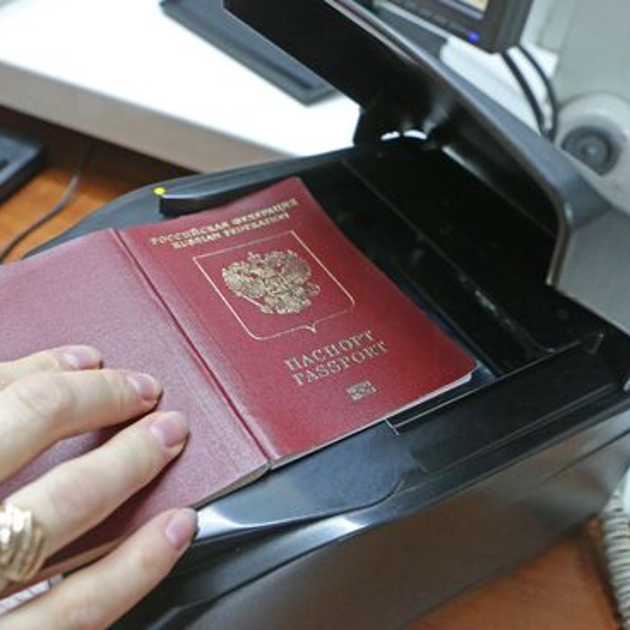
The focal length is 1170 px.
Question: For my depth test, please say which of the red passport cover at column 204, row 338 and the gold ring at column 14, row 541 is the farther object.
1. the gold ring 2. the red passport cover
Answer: 2

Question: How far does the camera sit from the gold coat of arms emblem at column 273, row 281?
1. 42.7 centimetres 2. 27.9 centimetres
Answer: 1

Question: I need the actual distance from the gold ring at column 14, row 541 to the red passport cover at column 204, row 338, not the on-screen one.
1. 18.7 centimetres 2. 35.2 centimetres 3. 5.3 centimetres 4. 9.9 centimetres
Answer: 4

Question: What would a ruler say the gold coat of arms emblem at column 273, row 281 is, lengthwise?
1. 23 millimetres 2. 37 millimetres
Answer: 2

